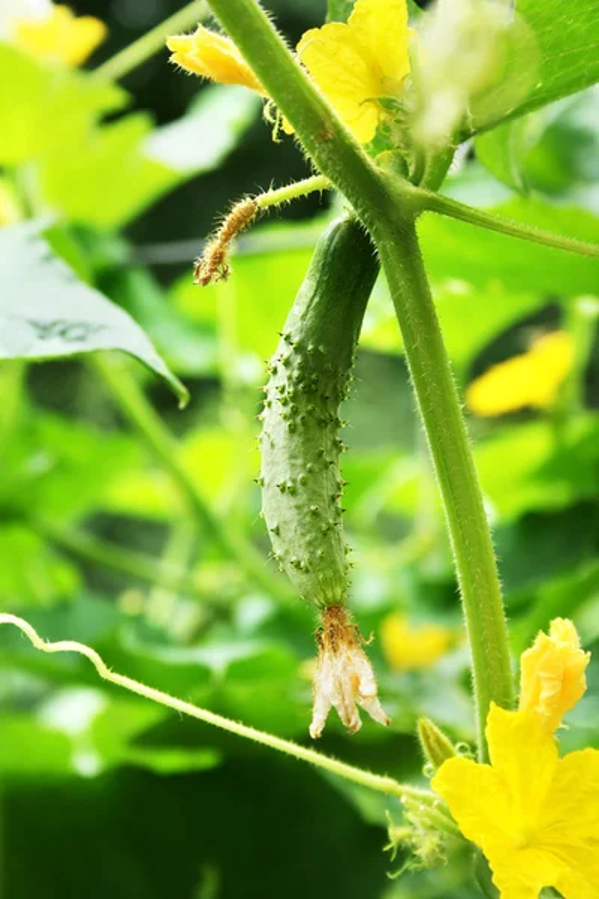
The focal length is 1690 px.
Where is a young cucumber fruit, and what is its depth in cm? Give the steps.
Location: (313, 415)
Opposite edges: (298, 592), (337, 221)
Size in the image = √((337 - 298)² + (592 - 221)²) = 373 px
Real size ≈ 5.9 cm
Distance = focal length × real size / size in the image = 1690 × 5.9 / 373 = 26.7 cm
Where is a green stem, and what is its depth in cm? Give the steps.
Location: (451, 466)
Opposite edges: (397, 224), (482, 754)
Size in the image = √((482 - 397)² + (754 - 224)²) = 537 px
Real size ≈ 8.5 cm
Distance = focal length × real size / size in the image = 1690 × 8.5 / 537 = 26.8 cm
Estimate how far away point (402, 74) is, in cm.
26.7
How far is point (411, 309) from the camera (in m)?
0.26
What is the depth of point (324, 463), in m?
0.27
